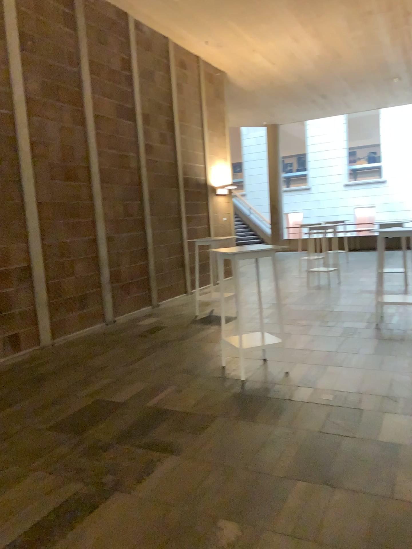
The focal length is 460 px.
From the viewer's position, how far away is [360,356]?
4438 millimetres

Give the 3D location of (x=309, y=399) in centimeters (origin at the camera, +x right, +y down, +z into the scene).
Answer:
(80, 99, 359)

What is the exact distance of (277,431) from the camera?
3.11 metres

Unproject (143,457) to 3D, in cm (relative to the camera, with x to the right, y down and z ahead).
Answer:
(-40, 116, 288)

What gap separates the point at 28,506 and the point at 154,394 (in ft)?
5.13

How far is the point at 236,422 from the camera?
3275mm

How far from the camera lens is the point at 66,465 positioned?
9.30 feet

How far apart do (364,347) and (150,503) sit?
117 inches

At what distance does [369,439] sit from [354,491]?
23.2 inches

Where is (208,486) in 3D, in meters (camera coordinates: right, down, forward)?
(0.01, 1.18, 2.51)

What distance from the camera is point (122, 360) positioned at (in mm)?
4895

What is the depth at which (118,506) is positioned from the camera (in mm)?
2406

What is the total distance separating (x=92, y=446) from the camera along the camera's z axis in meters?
3.06

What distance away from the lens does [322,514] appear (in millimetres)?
2229

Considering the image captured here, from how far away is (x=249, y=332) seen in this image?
15.2 ft

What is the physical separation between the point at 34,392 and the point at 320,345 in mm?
2837
